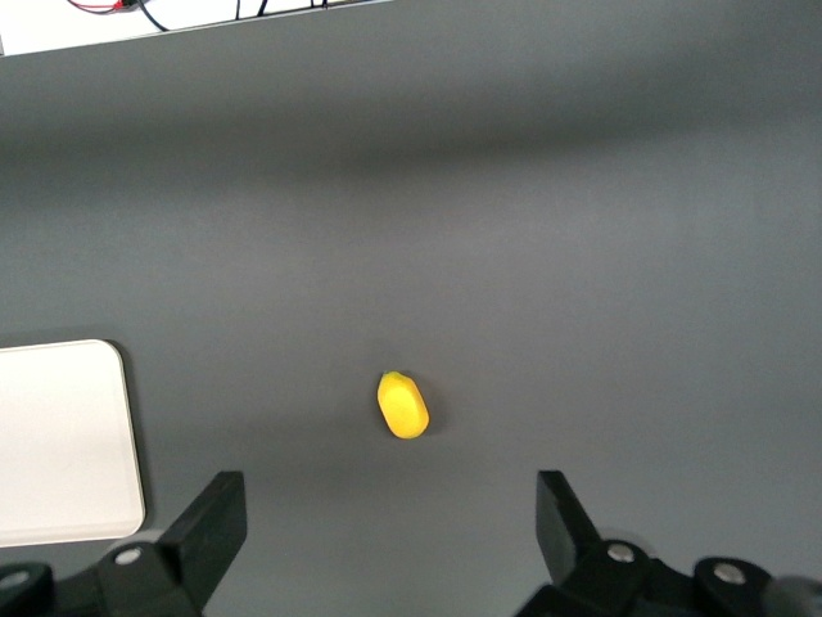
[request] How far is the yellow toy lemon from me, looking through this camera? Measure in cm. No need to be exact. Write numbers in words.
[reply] fifty-five centimetres
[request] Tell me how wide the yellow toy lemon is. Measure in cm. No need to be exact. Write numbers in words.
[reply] five centimetres
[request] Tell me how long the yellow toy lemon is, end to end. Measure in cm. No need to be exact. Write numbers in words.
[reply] eight centimetres
